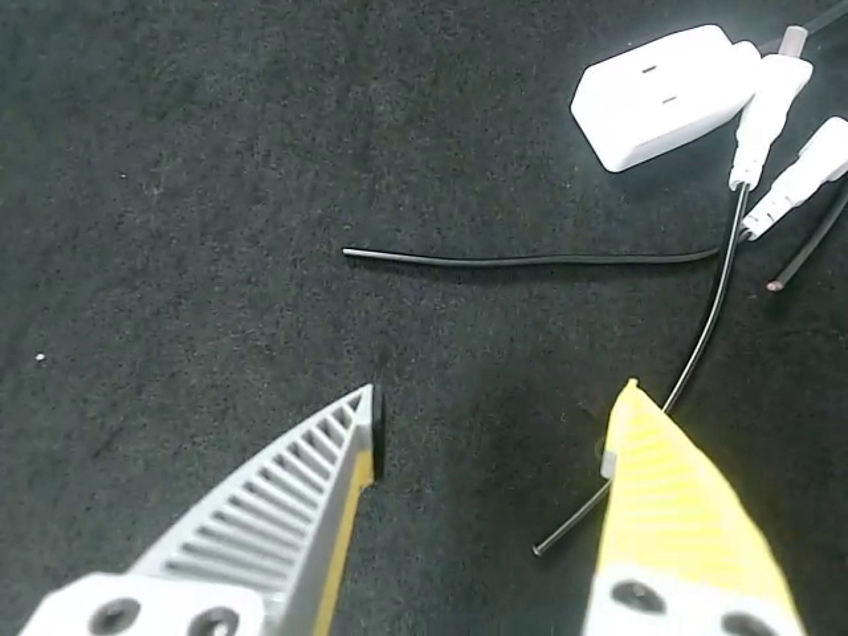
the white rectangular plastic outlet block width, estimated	0.03 m
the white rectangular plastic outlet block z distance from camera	0.18 m
